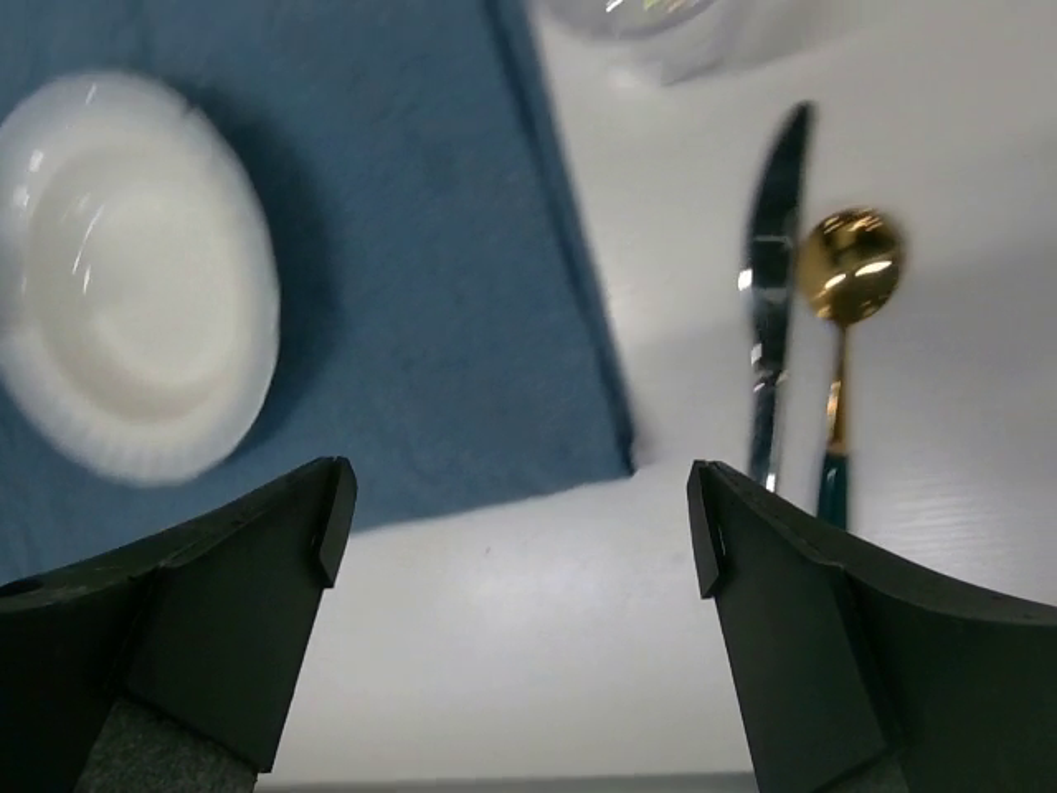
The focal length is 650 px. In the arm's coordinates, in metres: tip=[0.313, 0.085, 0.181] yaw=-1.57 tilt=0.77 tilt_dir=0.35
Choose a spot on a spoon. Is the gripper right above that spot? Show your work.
Spoon: pixel (849, 268)
Going straight down, the gripper lands at: (644, 378)
Gap right in the image ≈ 0.085 m
Gap up in the image ≈ 0.050 m
Image right, in the arm's axes = (cos(yaw), sin(yaw)) = (cos(-1.57), sin(-1.57)) = (0.001, -1.000)
Image up, in the arm's axes = (-sin(yaw), cos(yaw)) = (1.000, 0.001)
Move = gap right × image right + gap up × image up = 0.085 × (0.001, -1.000) + 0.050 × (1.000, 0.001) = (0.050, -0.085) m
Goal = tip + move = (0.313, 0.085) + (0.050, -0.085) = (0.363, 0.000) m
Length of the move = √(0.050² + (-0.085)²) = 0.099 m
Lined up (within 0.02 m)? 0.099 ≥ 0.02, so no
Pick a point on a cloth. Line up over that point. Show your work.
Cloth: pixel (446, 356)
Going straight down, the gripper lands at: (644, 378)
Gap right in the image ≈ -0.097 m
Gap up in the image ≈ 0.009 m
Image right, in the arm's axes = (cos(yaw), sin(yaw)) = (cos(-1.57), sin(-1.57)) = (0.001, -1.000)
Image up, in the arm's axes = (-sin(yaw), cos(yaw)) = (1.000, 0.001)
Move = gap right × image right + gap up × image up = -0.097 × (0.001, -1.000) + 0.009 × (1.000, 0.001) = (0.009, 0.097) m
Goal = tip + move = (0.313, 0.085) + (0.009, 0.097) = (0.322, 0.182) m
Length of the move = √(0.009² + 0.097²) = 0.097 m
Lined up before the move (within 0.02 m)? 0.097 ≥ 0.02, so no
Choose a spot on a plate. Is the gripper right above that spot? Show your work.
Plate: pixel (141, 284)
Going straight down, the gripper lands at: (644, 378)
Gap right in the image ≈ -0.285 m
Gap up in the image ≈ 0.045 m
Image right, in the arm's axes = (cos(yaw), sin(yaw)) = (cos(-1.57), sin(-1.57)) = (0.001, -1.000)
Image up, in the arm's axes = (-sin(yaw), cos(yaw)) = (1.000, 0.001)
Move = gap right × image right + gap up × image up = -0.285 × (0.001, -1.000) + 0.045 × (1.000, 0.001) = (0.045, 0.285) m
Goal = tip + move = (0.313, 0.085) + (0.045, 0.285) = (0.358, 0.370) m
Length of the move = √(0.045² + 0.285²) = 0.289 m
Lined up (within 0.02 m)? 0.289 ≥ 0.02, so no
